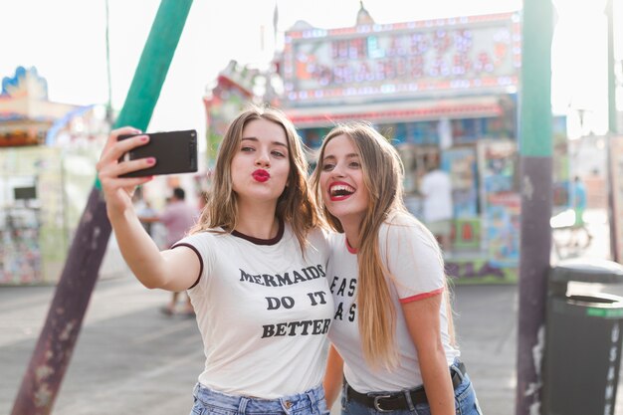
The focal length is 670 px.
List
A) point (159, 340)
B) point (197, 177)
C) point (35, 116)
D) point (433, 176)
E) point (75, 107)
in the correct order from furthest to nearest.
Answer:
point (197, 177) > point (75, 107) > point (35, 116) > point (433, 176) > point (159, 340)

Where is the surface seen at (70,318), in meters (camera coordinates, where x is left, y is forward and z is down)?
(1.15, 3.22, 0.53)

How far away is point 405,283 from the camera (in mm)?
2264

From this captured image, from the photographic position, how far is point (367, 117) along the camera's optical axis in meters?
12.2

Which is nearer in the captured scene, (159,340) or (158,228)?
(159,340)

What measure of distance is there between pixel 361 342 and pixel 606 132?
10.2m

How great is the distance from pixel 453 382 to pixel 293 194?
918mm

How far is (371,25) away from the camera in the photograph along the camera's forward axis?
12.8 metres

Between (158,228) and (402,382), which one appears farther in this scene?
(158,228)

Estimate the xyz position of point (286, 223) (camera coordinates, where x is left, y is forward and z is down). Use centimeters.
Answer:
(10, 256, 6)

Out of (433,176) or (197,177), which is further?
(197,177)

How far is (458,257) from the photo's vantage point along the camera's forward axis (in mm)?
11609

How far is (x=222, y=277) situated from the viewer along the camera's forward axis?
2180 mm

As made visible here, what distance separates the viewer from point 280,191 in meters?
2.42

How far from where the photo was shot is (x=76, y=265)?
3236mm

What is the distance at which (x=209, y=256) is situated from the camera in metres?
2.20

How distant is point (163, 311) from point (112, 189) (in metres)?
7.69

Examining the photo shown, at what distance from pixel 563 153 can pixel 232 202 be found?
16664 millimetres

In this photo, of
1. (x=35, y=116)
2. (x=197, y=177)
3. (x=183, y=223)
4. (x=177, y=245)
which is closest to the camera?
(x=177, y=245)

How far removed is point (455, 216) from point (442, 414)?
10.6m

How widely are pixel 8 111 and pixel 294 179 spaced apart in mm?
14144

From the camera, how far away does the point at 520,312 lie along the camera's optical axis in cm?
360

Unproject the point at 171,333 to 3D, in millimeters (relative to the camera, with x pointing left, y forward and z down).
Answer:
(1630, 7848, 1473)
